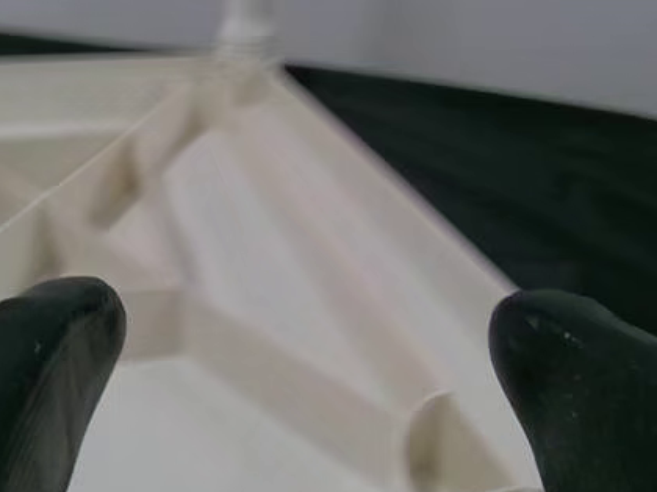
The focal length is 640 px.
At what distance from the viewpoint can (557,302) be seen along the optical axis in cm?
9.5

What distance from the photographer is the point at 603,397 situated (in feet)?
0.249

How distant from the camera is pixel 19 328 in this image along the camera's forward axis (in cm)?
6.9

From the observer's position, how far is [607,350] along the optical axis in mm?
79

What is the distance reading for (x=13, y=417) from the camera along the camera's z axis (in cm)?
5.8

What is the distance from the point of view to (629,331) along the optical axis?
8.5cm

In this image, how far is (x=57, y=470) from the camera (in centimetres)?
7.3

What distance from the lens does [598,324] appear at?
0.285ft
